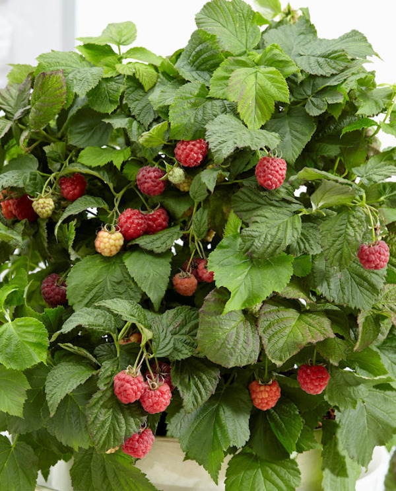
The raspberry seen at (191, 152) is approximately 1.8 centimetres in width.
Edge to edge, the green leaf seen at (247, 273) spans 5.2 centimetres.
Looking through the camera, the green leaf seen at (247, 273) is about 53.4 centimetres away.
